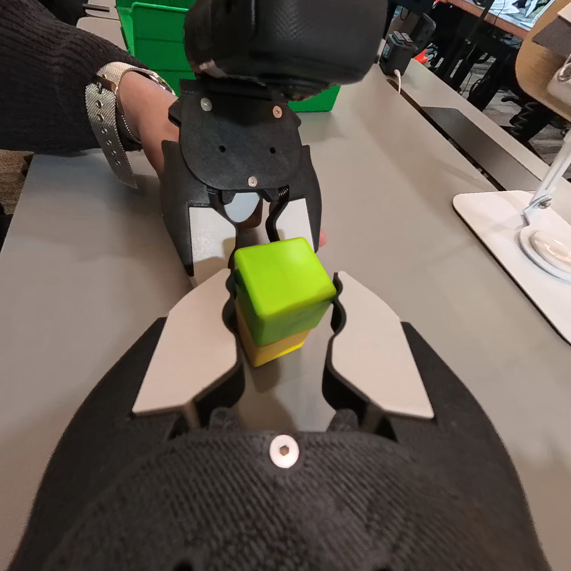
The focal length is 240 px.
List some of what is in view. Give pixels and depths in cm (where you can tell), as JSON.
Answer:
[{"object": "yellow cube", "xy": [271, 349]}, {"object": "clear stand", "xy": [494, 235]}, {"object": "grey table", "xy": [92, 293], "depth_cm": 18.2}, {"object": "lime green cube", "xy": [281, 284], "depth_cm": 11.3}, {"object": "green bin", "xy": [160, 40], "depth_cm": 25.5}]

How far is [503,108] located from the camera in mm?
2409

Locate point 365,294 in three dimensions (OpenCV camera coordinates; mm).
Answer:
(36, 4, 108)

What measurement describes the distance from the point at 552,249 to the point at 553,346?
132 mm

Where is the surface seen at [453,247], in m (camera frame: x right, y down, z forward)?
(0.193, -0.043, 0.277)

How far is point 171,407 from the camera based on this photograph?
0.204 ft

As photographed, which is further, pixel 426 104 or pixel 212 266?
pixel 426 104

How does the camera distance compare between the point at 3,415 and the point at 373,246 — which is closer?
the point at 3,415

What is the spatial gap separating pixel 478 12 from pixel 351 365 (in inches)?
89.71

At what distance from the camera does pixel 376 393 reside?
6.6cm

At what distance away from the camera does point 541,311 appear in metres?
0.24

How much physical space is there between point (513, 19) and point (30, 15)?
2163 millimetres

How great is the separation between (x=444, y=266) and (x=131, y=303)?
302 millimetres

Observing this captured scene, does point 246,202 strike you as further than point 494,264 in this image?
No

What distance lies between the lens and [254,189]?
14.7 centimetres

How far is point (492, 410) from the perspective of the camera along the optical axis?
186mm

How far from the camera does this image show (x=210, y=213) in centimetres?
14.0

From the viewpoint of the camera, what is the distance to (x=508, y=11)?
1.37m
